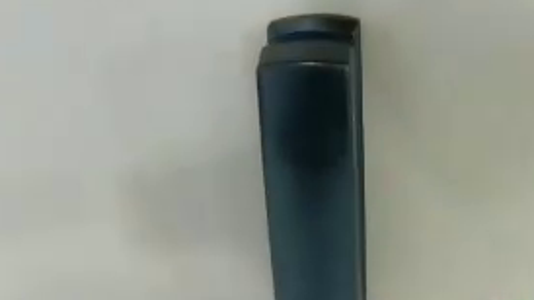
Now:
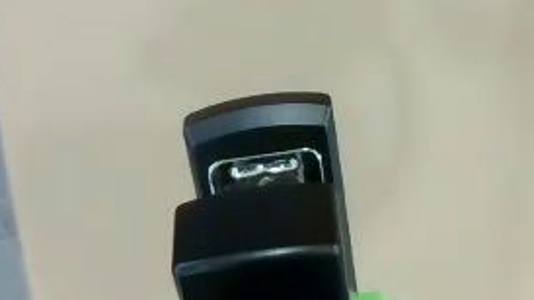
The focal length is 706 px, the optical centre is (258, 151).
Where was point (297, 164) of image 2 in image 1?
moved
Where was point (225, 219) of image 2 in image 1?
on the gripper
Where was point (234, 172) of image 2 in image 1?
moved
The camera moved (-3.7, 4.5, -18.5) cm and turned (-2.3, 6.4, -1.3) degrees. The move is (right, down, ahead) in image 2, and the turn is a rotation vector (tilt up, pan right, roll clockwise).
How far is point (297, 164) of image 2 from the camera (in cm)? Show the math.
Same point in image 1: it moved, so can't triangulate
Depth by eye ≈ 14.4 cm
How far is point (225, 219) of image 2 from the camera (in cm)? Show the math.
Same point in image 1: it moves with the camera, so can't triangulate
Depth by eye ≈ 11.8 cm
